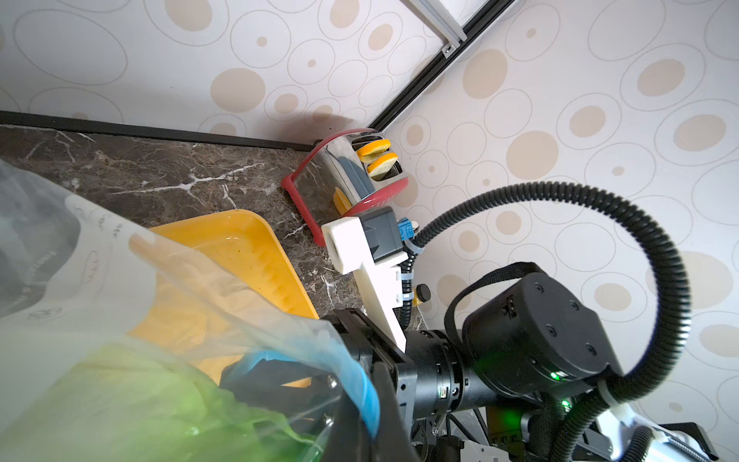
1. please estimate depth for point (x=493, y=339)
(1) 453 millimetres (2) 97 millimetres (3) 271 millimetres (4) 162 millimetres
4
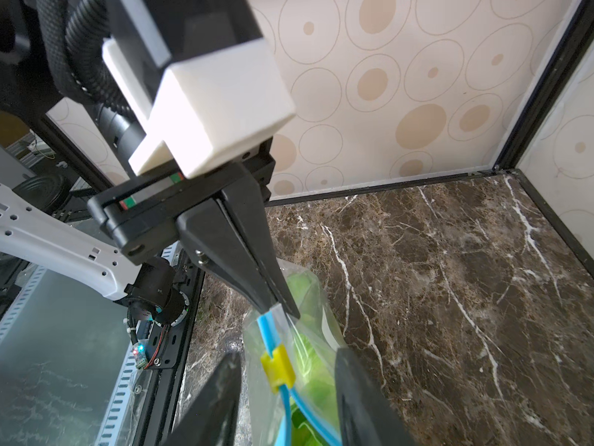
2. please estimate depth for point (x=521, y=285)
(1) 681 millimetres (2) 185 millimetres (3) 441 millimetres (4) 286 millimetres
3
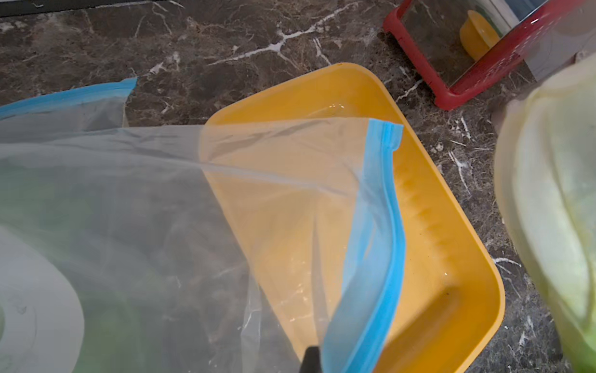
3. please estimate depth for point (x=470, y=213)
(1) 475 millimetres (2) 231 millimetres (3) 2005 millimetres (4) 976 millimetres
1
